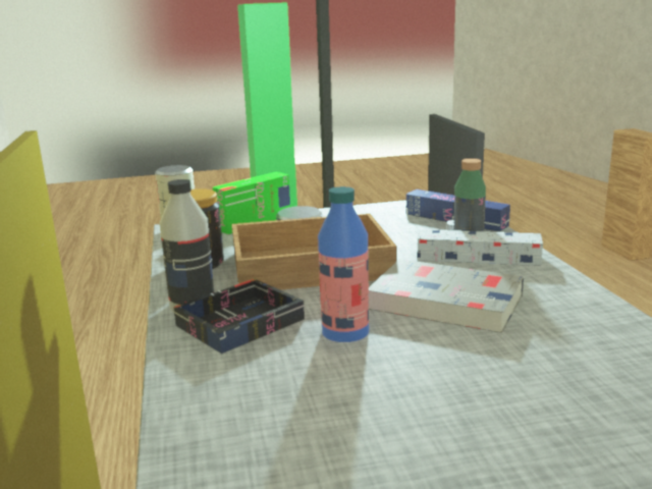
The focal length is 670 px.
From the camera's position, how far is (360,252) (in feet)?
2.60

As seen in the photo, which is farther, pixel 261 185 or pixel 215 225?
pixel 261 185

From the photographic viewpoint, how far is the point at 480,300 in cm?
86.1

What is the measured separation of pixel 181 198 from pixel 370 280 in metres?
0.31

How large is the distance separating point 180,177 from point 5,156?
0.29 meters

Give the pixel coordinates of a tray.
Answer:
(236, 311)

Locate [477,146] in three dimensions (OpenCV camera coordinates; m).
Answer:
(0.648, -0.421, 2.871)

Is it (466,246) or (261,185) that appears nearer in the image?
(466,246)

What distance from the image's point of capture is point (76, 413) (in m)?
1.31

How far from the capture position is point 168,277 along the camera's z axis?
91.0 centimetres

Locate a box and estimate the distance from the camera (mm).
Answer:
[480,247], 1050 mm

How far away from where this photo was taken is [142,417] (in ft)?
2.26

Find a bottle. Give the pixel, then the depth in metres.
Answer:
(185, 247), 0.884 metres

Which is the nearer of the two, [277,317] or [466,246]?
[277,317]

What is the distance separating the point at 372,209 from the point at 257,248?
31.6 centimetres

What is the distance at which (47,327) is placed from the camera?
1135mm

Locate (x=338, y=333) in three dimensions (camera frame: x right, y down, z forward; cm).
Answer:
(1.6, 11.0, 82.3)

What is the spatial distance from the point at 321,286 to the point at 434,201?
1.670ft

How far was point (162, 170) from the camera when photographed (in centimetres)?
120.7

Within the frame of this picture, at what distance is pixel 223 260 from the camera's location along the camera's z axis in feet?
3.58
